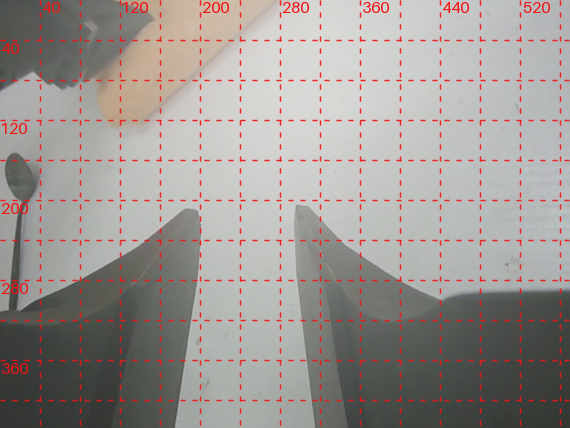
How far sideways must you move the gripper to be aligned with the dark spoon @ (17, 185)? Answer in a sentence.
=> The off-center distance of the dark spoon @ (17, 185) from the gripper centerline is 255 mm to the left.
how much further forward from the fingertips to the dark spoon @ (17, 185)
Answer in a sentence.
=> The fingertips would draw level with the dark spoon @ (17, 185) after a forward move of 204 mm.
